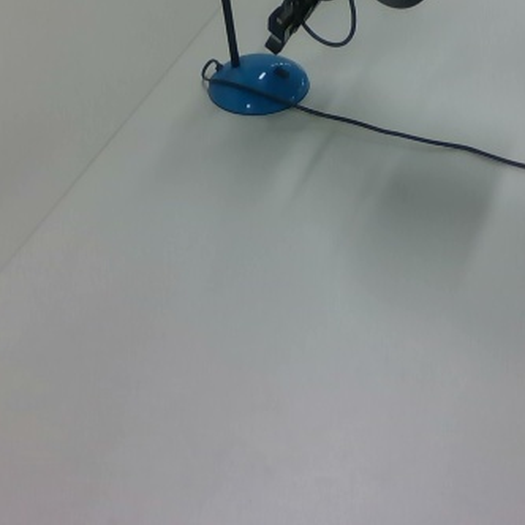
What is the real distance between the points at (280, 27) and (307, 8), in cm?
4.5
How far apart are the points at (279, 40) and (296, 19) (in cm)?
4.3
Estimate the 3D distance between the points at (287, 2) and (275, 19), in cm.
2.6
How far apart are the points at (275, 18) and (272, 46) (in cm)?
9.1
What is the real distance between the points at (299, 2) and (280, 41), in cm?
9.8
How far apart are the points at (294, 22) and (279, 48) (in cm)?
5.8
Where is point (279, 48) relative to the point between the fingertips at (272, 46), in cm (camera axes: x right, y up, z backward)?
0.8, -0.3, 1.3
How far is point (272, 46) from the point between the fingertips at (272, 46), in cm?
1.8
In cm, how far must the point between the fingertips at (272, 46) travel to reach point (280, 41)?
2.4
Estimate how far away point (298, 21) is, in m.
1.230
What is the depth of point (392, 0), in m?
1.019
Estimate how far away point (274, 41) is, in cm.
127.1
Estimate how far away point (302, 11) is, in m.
1.217
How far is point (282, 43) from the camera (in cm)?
127.5
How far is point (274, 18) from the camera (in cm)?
118.9
